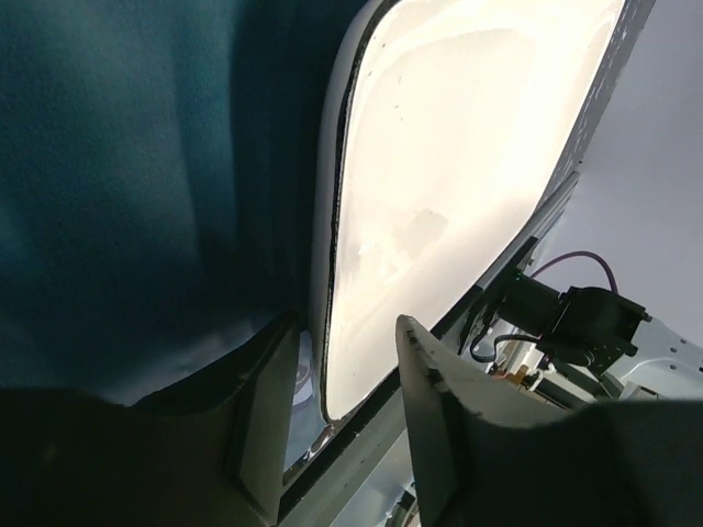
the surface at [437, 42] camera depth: 15.2 centimeters
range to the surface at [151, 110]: 8.5 centimeters
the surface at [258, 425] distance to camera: 9.5 centimeters
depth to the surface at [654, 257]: 72.1 centimeters
